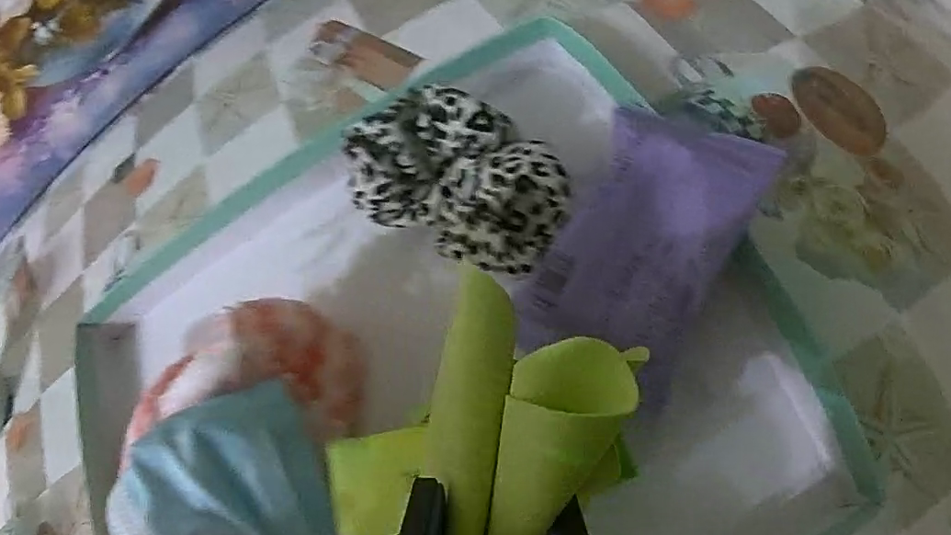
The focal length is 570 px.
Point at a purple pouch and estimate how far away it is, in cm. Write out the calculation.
Position in the image: (628, 273)
Opposite edges: (574, 210), (712, 279)
Apparent span = √((712 - 574)² + (279 - 210)²) = 154 px
True span ≈ 4.8 cm
Distance from the camera = focal length × true span / apparent span = 570 × 4.8 / 154 = 17.8 cm
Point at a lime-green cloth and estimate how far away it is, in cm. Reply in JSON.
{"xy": [526, 435], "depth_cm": 10.4}
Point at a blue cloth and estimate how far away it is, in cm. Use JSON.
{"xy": [224, 480], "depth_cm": 16.4}
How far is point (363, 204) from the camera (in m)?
0.212
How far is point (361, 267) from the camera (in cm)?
23.9
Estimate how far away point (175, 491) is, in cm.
15.4
